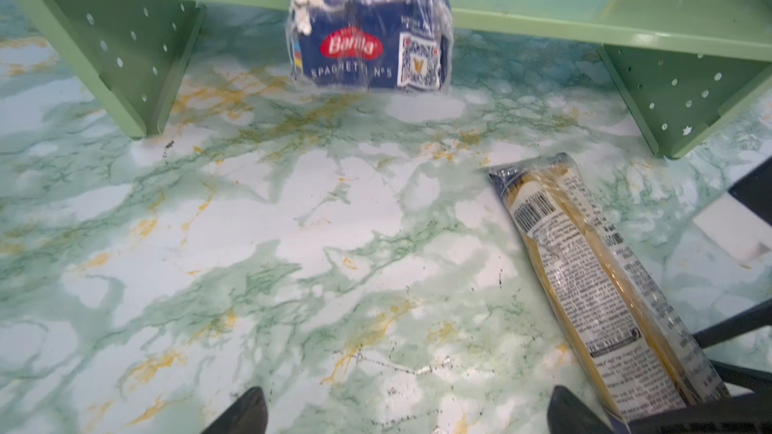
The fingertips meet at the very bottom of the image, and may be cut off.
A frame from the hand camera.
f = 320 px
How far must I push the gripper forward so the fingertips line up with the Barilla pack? Around 0.074 m forward.
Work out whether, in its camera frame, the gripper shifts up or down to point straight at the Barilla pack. Shift up.
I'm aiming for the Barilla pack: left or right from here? I'd say left.
